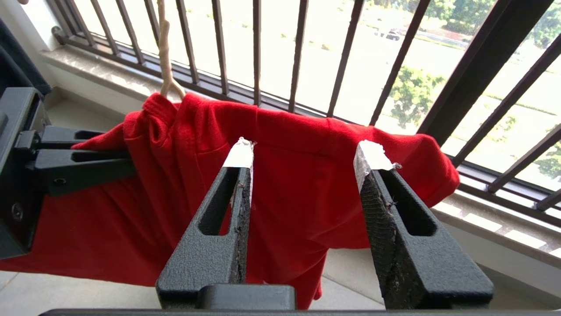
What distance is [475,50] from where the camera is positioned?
62.3cm

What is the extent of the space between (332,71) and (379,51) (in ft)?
0.465

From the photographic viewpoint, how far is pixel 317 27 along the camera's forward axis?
0.756 meters

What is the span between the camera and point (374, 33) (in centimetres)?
71.9

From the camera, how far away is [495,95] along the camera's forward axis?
698 mm

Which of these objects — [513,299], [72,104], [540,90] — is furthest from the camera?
[72,104]

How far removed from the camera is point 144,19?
3.317 feet

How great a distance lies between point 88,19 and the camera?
1.167m

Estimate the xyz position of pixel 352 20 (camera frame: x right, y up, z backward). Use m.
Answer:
(0.169, 0.334, -0.675)

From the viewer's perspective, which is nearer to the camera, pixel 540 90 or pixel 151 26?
pixel 540 90

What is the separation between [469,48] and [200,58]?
0.800 meters

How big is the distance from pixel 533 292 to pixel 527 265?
0.125 meters

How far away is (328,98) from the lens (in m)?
0.898

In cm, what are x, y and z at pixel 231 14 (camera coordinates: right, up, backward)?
(-14.8, 43.2, -83.4)

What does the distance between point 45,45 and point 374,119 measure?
1.405 metres

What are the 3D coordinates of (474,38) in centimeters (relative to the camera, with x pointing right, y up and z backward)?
(42.4, 26.7, -61.2)

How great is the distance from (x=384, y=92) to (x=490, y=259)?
25.55 inches

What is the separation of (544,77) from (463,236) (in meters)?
0.497

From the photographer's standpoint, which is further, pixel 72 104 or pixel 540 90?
pixel 72 104

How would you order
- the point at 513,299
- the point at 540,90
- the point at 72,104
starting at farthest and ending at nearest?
the point at 72,104, the point at 513,299, the point at 540,90

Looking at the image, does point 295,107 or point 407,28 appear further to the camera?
point 295,107

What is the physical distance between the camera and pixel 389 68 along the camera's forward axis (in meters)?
0.760

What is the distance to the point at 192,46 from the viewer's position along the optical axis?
36.56 inches
